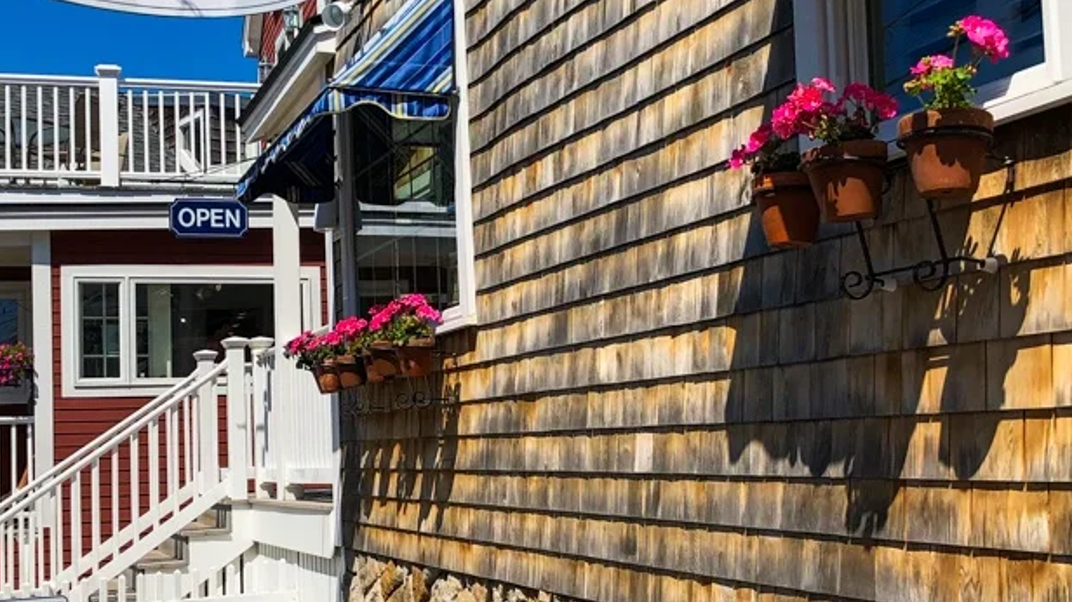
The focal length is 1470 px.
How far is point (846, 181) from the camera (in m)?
3.461
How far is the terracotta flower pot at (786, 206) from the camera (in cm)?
378.9
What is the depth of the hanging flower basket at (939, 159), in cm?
317.2
